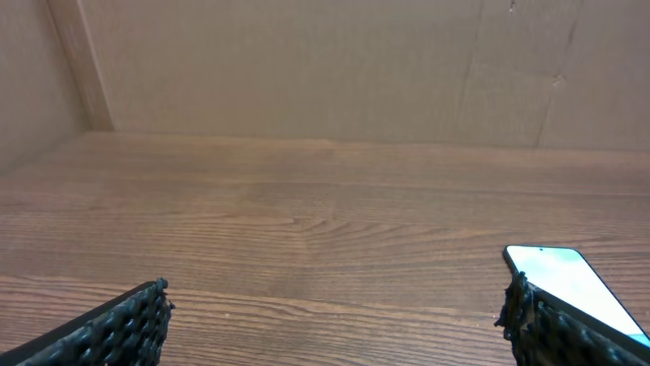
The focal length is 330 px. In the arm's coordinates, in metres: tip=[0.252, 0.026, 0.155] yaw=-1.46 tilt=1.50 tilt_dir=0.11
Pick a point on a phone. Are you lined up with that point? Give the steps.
Phone: pixel (556, 267)
Where the gripper would land if it went straight down: below the picture
Error right in the picture ≈ 0.230 m
Error up in the picture ≈ 0.173 m
Picture right, in the arm's axes = (cos(yaw), sin(yaw)) = (cos(-1.46), sin(-1.46)) = (0.111, -0.994)
Picture up, in the arm's axes = (-sin(yaw), cos(yaw)) = (0.994, 0.111)
Move = error right × picture right + error up × picture up = 0.230 × (0.111, -0.994) + 0.173 × (0.994, 0.111) = (0.197, -0.209) m
Goal = tip + move = (0.252, 0.026) + (0.197, -0.209) = (0.449, -0.183) m
Distance to move = √(0.197² + (-0.209)²) = 0.287 m
Lined up (within 0.02 m)? 0.287 ≥ 0.02, so no
